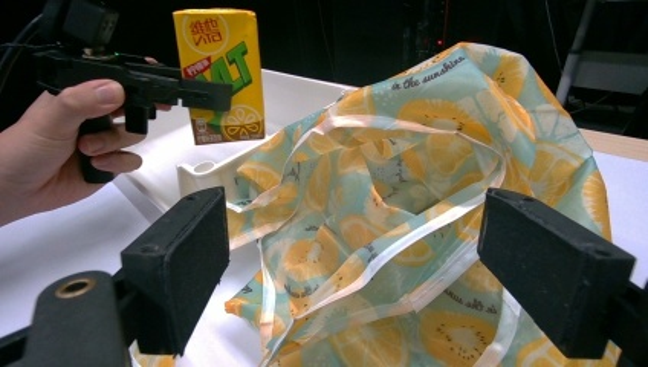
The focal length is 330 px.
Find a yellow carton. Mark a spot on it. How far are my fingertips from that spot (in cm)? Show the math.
Where the fingertips would meet: pixel (349, 208), depth ≈ 11.2 cm
Yellow carton: pixel (217, 37), depth ≈ 26.7 cm
Forward = object depth − fingertip depth = 26.7 − 11.2 = 15.5 cm
Right of the fingertips ≈ -9.4 cm
Down from the fingertips ≈ -12.7 cm
Distance = √(forward² + right² + down²) = √(15.5² + (-9.4)² + (-12.7)²) = 22.1 cm
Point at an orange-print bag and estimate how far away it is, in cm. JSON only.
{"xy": [372, 294], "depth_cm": 15.9}
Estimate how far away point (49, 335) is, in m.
0.048
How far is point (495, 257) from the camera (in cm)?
8.9
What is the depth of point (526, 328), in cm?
14.3
